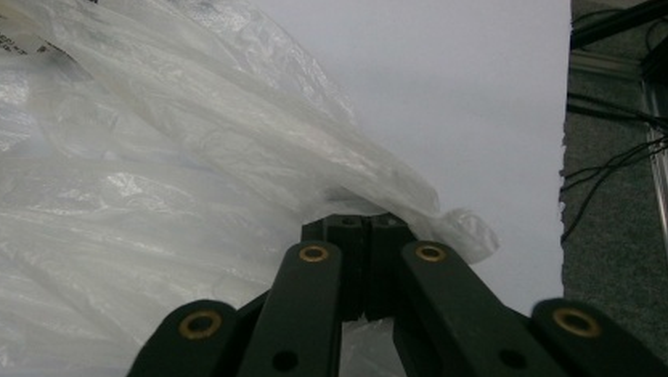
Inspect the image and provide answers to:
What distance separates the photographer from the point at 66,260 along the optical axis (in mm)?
102

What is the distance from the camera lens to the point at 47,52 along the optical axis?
0.428ft

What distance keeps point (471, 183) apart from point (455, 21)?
0.07 m

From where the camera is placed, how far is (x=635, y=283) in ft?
2.67

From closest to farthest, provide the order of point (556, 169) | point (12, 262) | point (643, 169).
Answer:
point (12, 262) → point (556, 169) → point (643, 169)

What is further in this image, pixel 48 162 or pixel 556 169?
pixel 556 169

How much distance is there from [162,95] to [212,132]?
2.3cm

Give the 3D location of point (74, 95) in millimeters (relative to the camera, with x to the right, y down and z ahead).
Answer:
(-93, -33, 123)

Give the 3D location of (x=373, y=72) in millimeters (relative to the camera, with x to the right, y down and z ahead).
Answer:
(16, -48, 146)

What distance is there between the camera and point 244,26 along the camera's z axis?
0.15 m

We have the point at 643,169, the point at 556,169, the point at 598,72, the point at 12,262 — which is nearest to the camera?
the point at 12,262

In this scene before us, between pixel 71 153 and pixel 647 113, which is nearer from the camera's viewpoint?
pixel 71 153

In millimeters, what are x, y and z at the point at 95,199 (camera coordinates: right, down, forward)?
(-77, 4, 112)

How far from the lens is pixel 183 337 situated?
5.2cm

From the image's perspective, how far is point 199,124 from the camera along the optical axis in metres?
0.12

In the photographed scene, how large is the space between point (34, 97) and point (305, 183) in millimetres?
101

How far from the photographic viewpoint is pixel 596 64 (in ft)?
3.40

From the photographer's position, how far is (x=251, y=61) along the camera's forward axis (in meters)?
0.14

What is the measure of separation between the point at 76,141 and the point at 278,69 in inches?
2.99

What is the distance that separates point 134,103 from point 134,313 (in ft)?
0.24

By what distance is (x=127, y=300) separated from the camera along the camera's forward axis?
0.329 feet

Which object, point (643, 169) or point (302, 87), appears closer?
point (302, 87)

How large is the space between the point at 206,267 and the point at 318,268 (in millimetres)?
56
